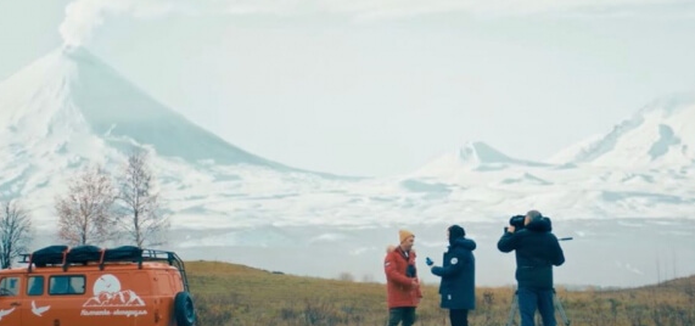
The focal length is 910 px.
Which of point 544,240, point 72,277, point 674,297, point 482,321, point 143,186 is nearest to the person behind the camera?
point 544,240

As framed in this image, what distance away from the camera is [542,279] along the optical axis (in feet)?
44.0

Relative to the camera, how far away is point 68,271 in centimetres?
1619

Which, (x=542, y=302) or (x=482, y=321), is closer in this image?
(x=542, y=302)

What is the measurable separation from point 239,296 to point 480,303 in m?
10.5

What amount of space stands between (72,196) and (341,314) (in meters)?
40.7

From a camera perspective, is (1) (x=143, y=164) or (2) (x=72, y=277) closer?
(2) (x=72, y=277)

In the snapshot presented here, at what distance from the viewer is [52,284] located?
641 inches

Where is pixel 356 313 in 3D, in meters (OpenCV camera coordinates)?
(0.25, 4.38, 26.56)

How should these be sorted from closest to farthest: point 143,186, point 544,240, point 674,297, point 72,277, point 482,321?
point 544,240
point 72,277
point 482,321
point 674,297
point 143,186

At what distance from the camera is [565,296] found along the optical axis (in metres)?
35.6

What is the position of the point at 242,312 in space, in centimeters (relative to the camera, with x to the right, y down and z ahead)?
(-312, 445, 2710)

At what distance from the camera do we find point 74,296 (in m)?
16.0

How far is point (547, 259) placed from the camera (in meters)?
13.4

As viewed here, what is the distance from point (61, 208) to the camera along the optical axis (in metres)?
60.8

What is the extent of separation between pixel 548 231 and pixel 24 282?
371 inches

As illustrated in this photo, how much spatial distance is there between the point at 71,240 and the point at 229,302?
1208 inches

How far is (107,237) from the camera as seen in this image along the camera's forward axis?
60.4m

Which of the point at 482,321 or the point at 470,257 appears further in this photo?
the point at 482,321

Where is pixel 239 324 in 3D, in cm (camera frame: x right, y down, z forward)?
(-269, 401, 2258)

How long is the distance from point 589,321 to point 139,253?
32.1ft

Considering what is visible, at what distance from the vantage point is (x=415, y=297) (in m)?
14.7

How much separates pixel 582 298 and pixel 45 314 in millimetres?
20829
